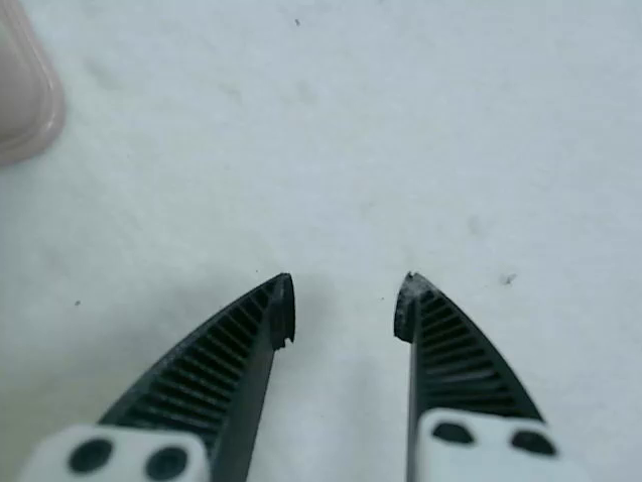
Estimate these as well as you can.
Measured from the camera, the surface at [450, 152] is 19.4 cm away.
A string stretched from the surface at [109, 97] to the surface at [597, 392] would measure 22.5 cm.
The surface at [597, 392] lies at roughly 18.5 cm from the camera.
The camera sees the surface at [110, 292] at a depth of 16.0 cm.
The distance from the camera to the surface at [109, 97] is 17.3 cm.
